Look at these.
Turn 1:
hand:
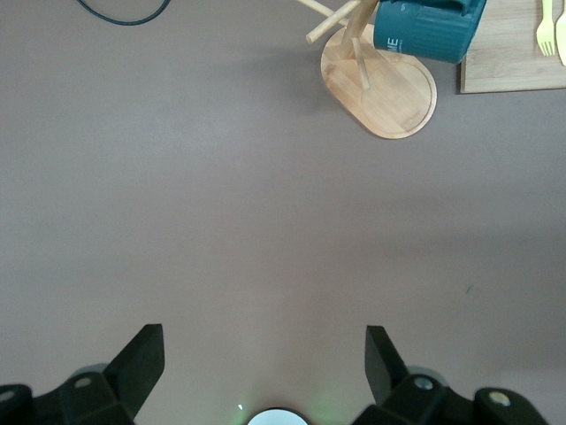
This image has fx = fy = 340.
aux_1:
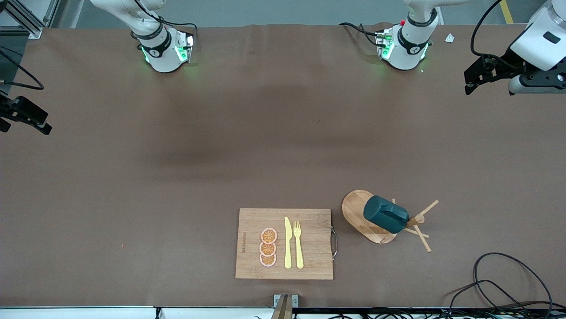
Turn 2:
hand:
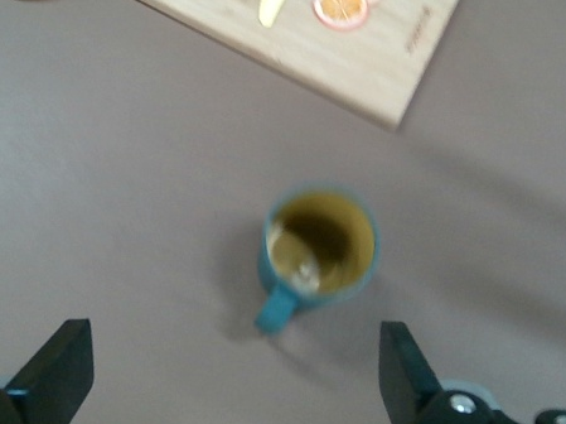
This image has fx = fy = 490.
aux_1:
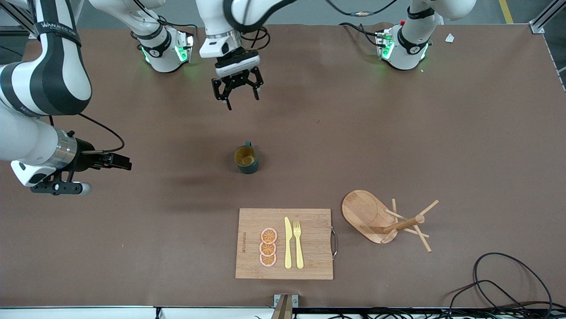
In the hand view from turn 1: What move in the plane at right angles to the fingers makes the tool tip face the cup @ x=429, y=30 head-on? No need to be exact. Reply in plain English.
Slide 0.16m to the right and 0.24m up.
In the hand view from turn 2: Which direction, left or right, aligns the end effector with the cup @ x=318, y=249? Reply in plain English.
That's right.
